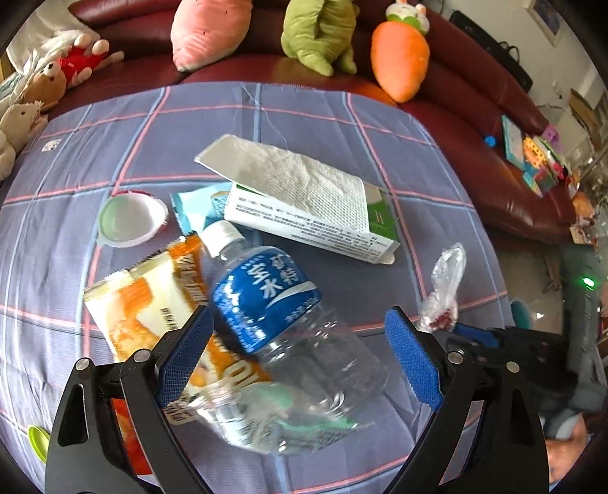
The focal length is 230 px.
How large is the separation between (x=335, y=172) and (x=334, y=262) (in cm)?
8.3

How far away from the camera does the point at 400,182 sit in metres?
0.297

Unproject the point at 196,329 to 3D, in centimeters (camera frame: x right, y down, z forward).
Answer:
(-4.3, 3.5, 9.0)

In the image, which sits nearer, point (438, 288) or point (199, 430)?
point (199, 430)

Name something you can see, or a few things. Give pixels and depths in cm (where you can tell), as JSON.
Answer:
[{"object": "carton", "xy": [304, 201], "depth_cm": 16.7}, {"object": "red sofa", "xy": [494, 114]}, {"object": "orange snack wrapper", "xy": [152, 304], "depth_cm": 12.0}, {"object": "bag", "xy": [445, 293], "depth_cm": 19.4}, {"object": "teal packet", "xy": [198, 205], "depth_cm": 18.0}, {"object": "round foil lid", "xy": [129, 219], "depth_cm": 17.5}]

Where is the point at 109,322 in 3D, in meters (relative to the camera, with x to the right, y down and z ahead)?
(-0.121, 0.048, 0.108)

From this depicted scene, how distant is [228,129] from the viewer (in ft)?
0.895

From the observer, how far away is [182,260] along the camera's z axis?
0.463 feet

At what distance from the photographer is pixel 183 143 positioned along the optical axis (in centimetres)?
24.7

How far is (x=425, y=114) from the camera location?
639 mm

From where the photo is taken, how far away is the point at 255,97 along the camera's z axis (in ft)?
1.056

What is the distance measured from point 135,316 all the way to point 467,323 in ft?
1.076

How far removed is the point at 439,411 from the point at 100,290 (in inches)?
7.52

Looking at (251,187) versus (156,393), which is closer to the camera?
(156,393)

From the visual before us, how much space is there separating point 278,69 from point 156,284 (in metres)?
0.649

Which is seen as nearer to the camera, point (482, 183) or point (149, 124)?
point (149, 124)

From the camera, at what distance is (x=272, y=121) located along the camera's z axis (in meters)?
0.299

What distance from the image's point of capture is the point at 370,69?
2.086ft
